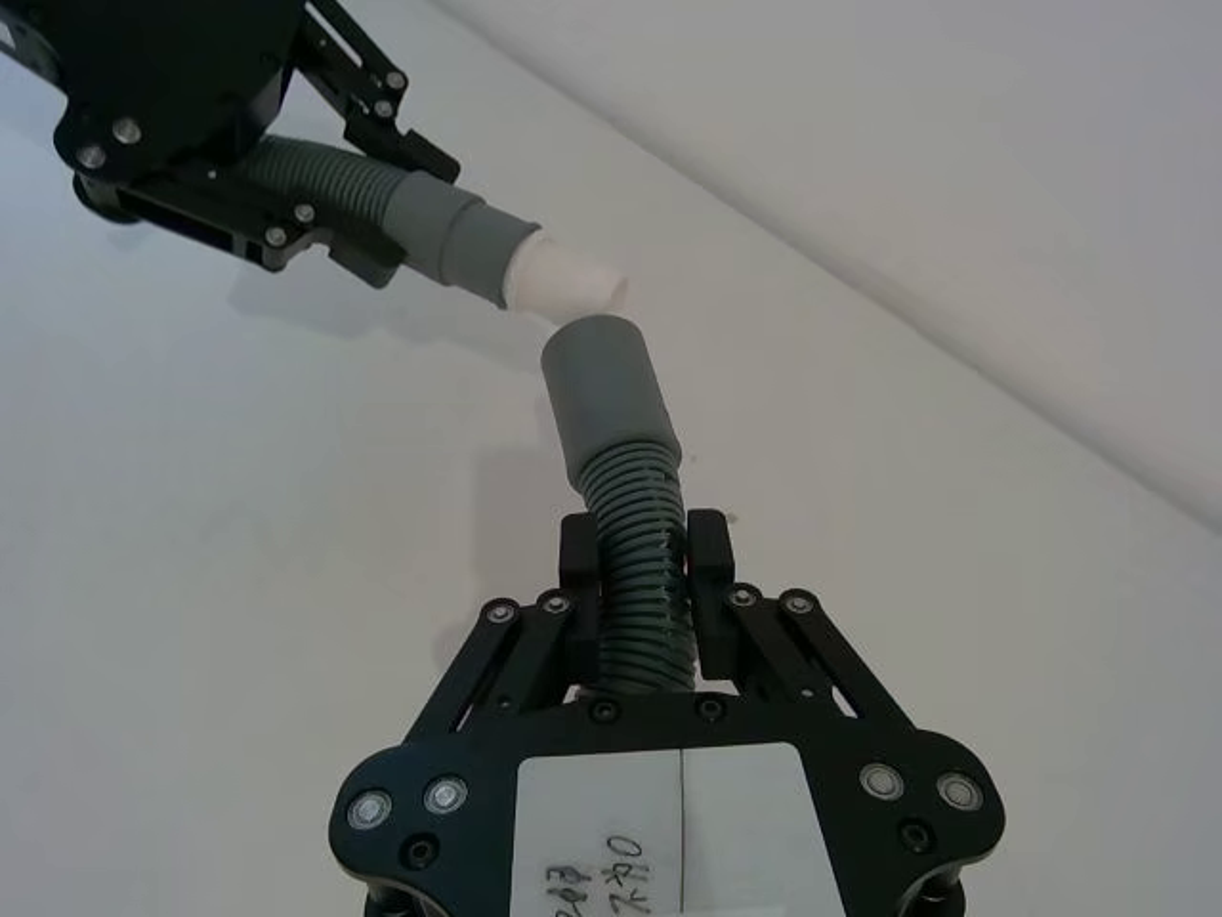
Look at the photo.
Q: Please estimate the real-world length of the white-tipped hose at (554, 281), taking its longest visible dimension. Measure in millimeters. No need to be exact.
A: 25
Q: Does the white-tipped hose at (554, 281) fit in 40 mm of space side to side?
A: yep
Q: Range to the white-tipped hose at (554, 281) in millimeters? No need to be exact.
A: 183
